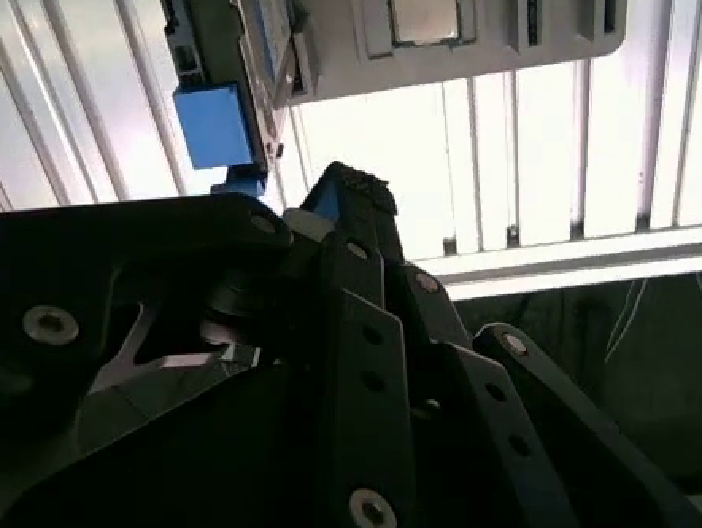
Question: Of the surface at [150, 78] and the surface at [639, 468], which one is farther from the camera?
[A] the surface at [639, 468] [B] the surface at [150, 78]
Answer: B

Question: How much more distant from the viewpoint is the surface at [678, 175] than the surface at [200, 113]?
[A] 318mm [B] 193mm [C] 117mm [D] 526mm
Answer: B

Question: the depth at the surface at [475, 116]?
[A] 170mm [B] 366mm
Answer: B

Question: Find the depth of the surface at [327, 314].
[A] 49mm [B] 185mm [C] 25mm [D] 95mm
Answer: D

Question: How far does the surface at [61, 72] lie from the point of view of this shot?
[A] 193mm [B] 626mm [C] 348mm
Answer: C

